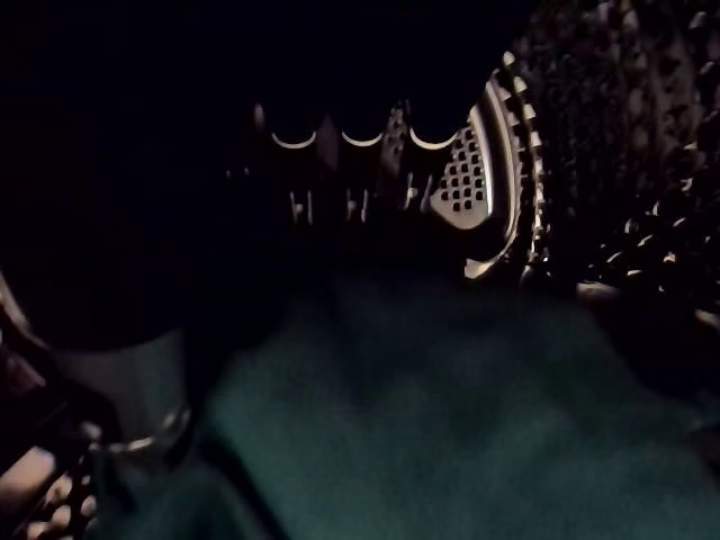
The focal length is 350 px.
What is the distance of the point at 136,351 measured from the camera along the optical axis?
81 millimetres

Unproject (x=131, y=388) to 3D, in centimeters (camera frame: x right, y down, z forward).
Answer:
(-5.3, 2.3, 8.4)

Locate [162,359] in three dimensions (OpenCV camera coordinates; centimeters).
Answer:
(-4.6, 1.7, 8.6)

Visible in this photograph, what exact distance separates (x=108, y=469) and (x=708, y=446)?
16.7cm

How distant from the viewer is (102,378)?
0.081m

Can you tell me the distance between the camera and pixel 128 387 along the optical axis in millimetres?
84

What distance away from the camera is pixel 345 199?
0.113 m

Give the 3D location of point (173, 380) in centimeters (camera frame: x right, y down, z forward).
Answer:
(-4.6, 2.3, 9.0)

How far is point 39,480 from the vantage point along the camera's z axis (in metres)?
0.115

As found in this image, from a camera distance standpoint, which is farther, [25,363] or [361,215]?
[361,215]

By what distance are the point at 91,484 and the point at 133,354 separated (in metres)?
0.054

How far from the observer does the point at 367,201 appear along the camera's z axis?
0.117 meters

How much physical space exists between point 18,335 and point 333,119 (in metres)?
0.088

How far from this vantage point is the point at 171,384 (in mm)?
90

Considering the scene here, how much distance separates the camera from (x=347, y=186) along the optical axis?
10.9 centimetres

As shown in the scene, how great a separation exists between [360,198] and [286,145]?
0.116 ft

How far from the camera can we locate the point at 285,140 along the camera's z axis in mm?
84
